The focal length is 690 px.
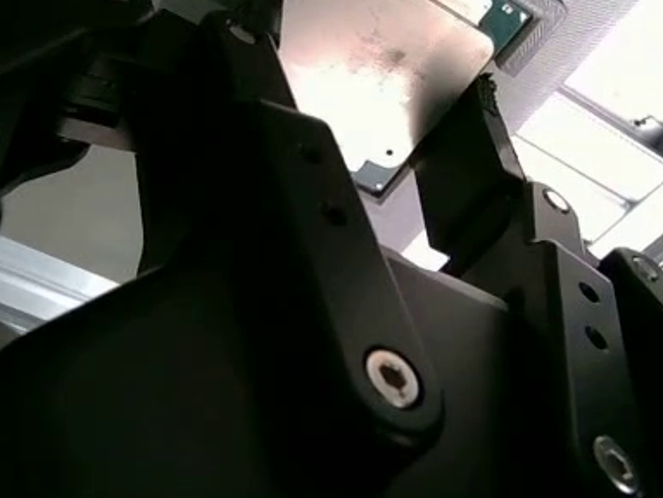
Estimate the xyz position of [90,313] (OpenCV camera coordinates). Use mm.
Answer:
(-25, 7, 71)

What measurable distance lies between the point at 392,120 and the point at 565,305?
0.06 m

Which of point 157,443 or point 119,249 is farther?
point 119,249

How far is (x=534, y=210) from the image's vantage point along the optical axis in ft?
0.38

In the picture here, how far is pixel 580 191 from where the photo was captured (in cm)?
18.6

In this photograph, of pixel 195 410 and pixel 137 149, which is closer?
pixel 195 410

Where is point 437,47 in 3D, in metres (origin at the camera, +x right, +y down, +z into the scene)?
(0.021, -0.040, 0.134)

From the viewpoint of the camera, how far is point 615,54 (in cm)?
15.8

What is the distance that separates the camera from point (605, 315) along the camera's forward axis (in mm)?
101

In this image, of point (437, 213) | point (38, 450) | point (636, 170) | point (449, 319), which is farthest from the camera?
point (636, 170)

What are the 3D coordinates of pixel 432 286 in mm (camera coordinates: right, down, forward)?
(14, 5, 97)

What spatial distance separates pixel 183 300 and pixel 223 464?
0.065ft

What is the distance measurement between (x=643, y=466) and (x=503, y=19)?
8.6 centimetres

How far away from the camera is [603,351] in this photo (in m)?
0.09

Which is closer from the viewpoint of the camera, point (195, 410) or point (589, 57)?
point (195, 410)

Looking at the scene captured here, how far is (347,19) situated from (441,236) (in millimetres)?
48

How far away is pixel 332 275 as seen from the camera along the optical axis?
0.08 meters

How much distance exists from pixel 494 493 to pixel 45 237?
153 mm

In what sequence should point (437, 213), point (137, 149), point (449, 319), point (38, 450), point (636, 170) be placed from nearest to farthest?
point (38, 450)
point (449, 319)
point (137, 149)
point (437, 213)
point (636, 170)

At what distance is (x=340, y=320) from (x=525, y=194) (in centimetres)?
6.4

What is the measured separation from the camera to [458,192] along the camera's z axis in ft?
0.46

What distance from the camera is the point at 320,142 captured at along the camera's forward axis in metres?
0.10

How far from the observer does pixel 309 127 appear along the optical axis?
0.320ft
